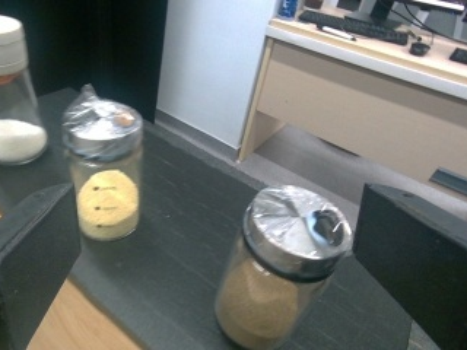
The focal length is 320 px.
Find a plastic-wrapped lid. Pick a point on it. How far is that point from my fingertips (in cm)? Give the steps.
Where the fingertips would meet: pixel (214, 194), depth ≈ 11.2 cm
Plastic-wrapped lid: pixel (298, 236), depth ≈ 17.1 cm
Forward = object depth − fingertip depth = 17.1 − 11.2 = 5.9 cm
Right of the fingertips ≈ 5.0 cm
Down from the fingertips ≈ 2.7 cm
Straight-line distance = √(forward² + right² + down²) = √(5.9² + 5.0² + 2.7²) = 8.2 cm
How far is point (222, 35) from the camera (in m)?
1.631
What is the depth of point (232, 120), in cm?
181.7
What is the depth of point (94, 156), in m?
0.227
